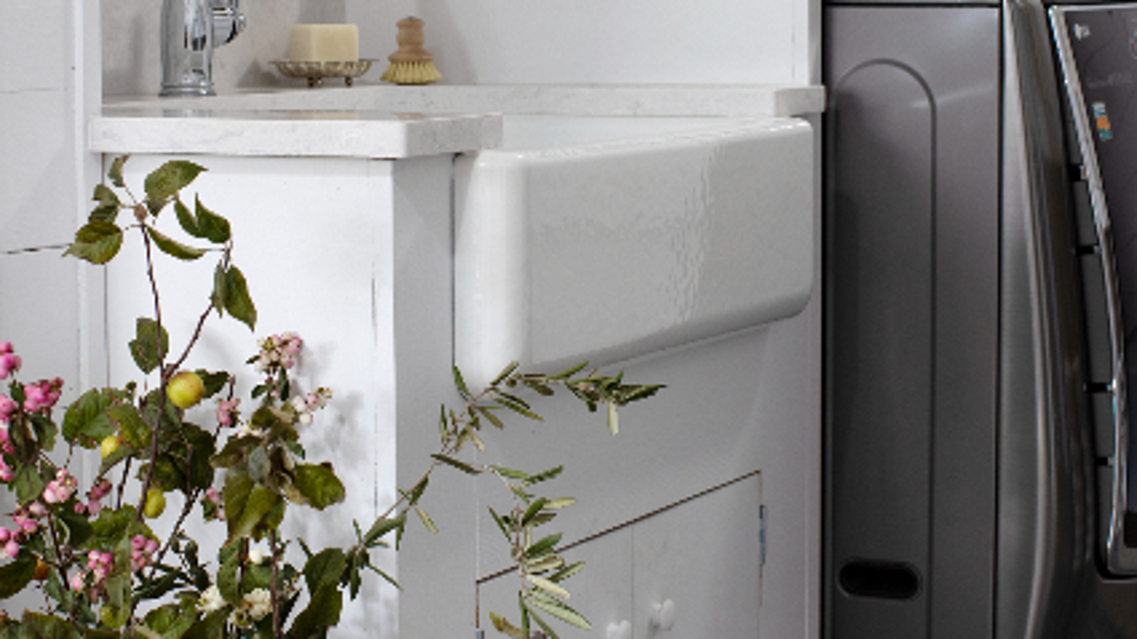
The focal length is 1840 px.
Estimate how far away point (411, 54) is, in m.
2.039
